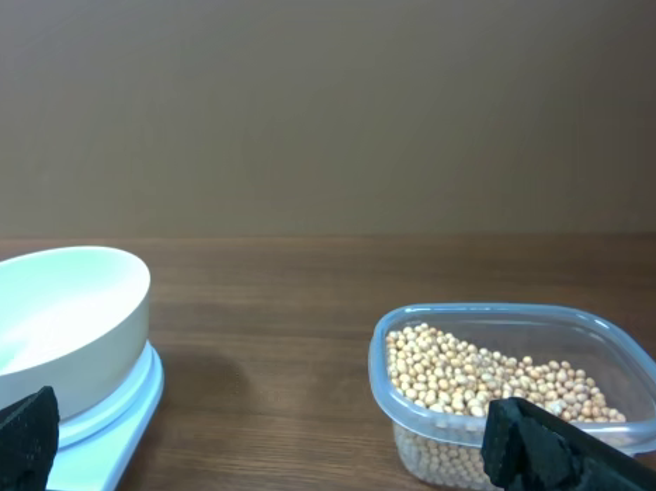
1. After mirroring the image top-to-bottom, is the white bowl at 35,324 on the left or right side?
left
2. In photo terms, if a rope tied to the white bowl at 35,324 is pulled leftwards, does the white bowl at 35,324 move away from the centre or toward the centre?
away from the centre
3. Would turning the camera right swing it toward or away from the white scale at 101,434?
away from
